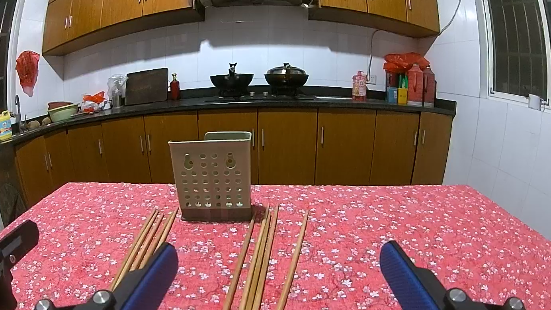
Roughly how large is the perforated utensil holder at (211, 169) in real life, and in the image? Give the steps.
Real span ~ 15.7 cm
Opposite edges: (209, 132), (211, 221)
Apparent span = sqrt((211 - 209)**2 + (221 - 132)**2) = 89 px
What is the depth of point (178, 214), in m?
0.430
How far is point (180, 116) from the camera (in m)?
1.421
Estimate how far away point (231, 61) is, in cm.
184.6
